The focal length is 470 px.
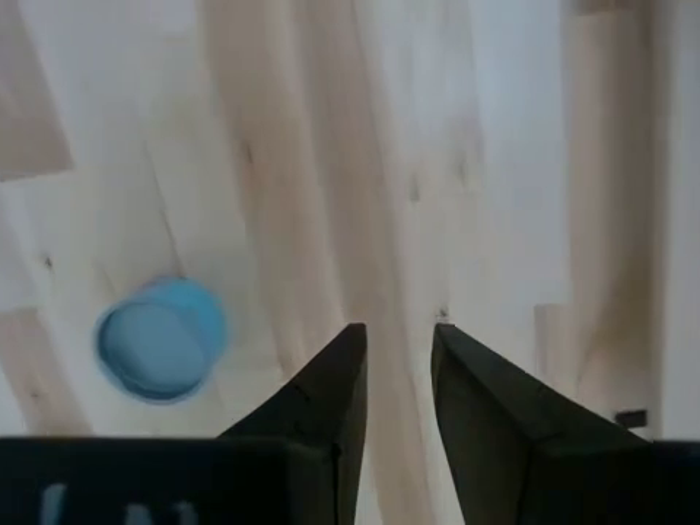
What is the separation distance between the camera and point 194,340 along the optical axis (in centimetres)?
25.6

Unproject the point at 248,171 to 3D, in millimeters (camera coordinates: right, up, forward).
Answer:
(-54, 49, 255)

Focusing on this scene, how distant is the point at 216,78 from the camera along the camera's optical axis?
0.240m

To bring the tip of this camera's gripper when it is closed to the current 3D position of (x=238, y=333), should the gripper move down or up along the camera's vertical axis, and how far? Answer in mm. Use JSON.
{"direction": "down", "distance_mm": 23}

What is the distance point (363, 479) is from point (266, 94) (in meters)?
0.249

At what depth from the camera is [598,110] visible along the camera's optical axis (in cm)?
23.7

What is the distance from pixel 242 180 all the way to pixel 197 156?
1.04 inches

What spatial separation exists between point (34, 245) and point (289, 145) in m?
0.159

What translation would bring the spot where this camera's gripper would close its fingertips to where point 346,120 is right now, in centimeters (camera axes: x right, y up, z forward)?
(-1.5, 9.2, 13.6)

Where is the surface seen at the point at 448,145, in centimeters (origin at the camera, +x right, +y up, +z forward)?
(5.1, 6.1, 24.6)

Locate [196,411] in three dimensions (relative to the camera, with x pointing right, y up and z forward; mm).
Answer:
(-99, -96, 305)

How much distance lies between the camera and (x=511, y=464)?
63mm

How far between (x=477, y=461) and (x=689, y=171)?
19.1cm

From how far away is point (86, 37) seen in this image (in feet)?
0.775

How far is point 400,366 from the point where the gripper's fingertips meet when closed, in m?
0.187

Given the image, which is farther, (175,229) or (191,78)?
(175,229)

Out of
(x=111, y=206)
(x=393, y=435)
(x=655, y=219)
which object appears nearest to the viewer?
(x=655, y=219)

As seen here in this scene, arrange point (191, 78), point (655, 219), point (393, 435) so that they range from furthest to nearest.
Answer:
point (393, 435) > point (191, 78) > point (655, 219)

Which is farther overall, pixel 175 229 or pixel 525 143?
pixel 175 229

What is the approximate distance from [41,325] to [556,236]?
1.009 ft

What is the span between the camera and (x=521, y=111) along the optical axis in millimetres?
239

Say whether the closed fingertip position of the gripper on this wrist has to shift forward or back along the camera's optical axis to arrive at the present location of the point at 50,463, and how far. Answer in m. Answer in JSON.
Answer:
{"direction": "back", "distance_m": 0.074}

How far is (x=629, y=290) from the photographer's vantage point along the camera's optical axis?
0.876 feet

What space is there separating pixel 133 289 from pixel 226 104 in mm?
121

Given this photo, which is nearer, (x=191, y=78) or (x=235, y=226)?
(x=191, y=78)

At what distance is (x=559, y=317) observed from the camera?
0.900 ft

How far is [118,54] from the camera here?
0.238 meters
